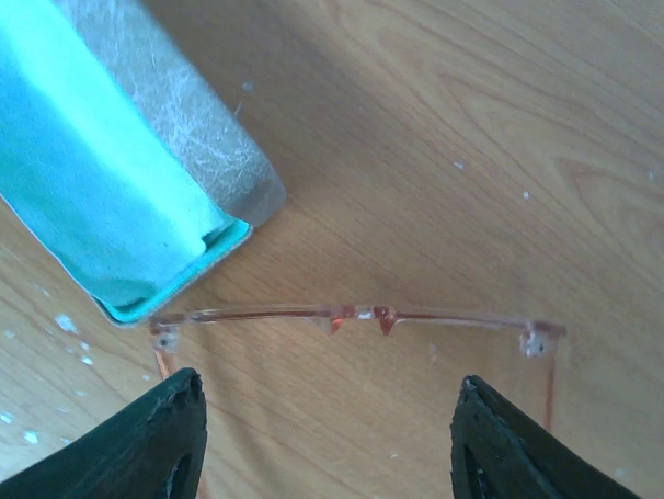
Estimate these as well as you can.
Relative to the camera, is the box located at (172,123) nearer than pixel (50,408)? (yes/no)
yes
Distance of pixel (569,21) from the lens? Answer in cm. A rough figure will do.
22cm
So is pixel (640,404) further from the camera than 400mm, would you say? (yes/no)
no
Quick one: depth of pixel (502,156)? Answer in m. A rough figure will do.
0.20m
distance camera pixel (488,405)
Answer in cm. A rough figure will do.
8cm
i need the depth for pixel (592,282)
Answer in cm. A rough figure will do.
20cm
